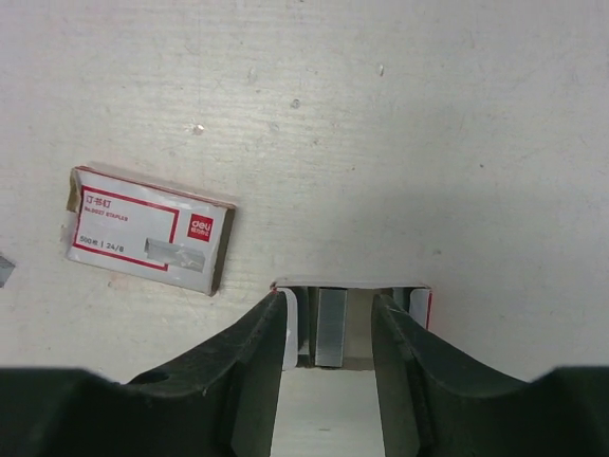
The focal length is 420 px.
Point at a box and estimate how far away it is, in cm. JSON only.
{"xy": [144, 227], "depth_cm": 17.0}
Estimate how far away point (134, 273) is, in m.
0.174
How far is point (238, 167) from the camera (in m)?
0.177
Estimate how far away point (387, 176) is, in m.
0.177
